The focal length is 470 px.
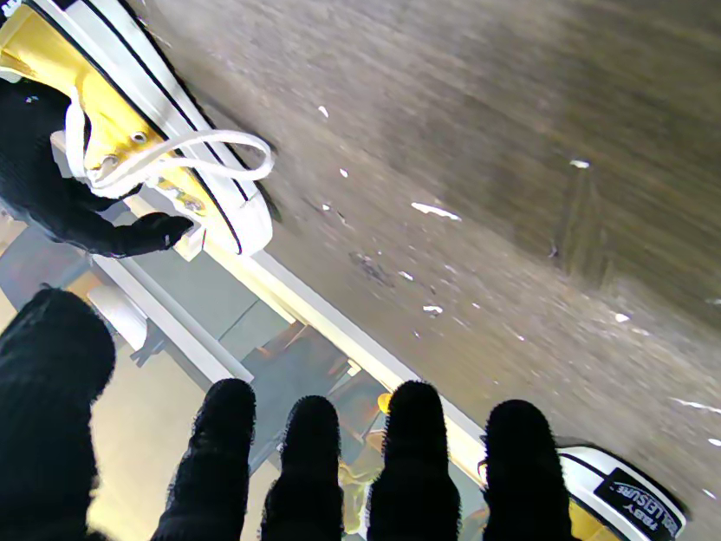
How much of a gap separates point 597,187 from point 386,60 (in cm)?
6.0

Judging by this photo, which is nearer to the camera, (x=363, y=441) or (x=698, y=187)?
(x=698, y=187)

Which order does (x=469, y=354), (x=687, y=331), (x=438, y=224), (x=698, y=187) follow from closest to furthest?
(x=698, y=187) → (x=687, y=331) → (x=438, y=224) → (x=469, y=354)

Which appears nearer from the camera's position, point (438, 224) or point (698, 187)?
point (698, 187)

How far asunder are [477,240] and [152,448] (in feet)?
1.78

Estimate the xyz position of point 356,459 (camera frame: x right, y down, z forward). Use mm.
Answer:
(-5, 212, 522)

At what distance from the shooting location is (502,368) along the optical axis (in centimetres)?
28.4

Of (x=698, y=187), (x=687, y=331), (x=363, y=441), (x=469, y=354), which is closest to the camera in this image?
(x=698, y=187)

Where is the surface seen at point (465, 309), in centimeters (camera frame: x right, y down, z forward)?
(5.2, 2.1, 24.8)

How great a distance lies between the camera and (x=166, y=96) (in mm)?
249

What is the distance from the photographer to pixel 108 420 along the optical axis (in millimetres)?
575

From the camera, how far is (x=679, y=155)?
92mm

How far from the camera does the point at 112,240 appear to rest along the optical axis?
11.52 inches

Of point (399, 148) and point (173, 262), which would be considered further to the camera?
point (173, 262)

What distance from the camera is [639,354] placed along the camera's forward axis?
16.0cm

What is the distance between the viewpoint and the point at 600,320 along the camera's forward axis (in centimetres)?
16.0

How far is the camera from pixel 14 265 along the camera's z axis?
693 mm

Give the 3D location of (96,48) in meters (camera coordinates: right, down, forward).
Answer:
(-0.129, -0.109, 0.223)

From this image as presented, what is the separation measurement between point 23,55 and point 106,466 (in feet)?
1.67

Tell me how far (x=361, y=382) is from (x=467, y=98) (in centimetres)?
47.2

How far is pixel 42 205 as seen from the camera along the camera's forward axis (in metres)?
0.26

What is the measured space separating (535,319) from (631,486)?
129mm

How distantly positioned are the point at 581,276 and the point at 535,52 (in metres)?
0.07
